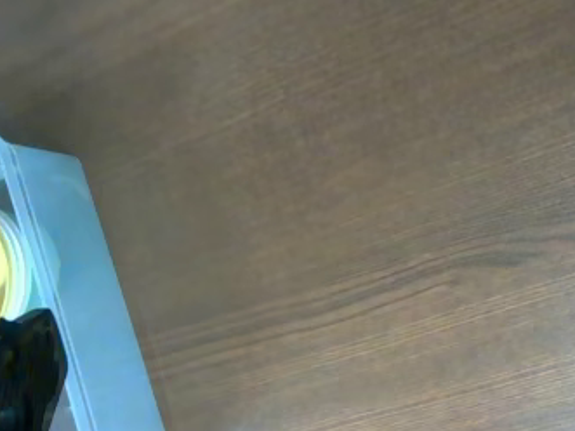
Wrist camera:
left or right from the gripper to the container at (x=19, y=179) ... left
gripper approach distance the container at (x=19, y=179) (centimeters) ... 28.4
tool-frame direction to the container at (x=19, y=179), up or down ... down
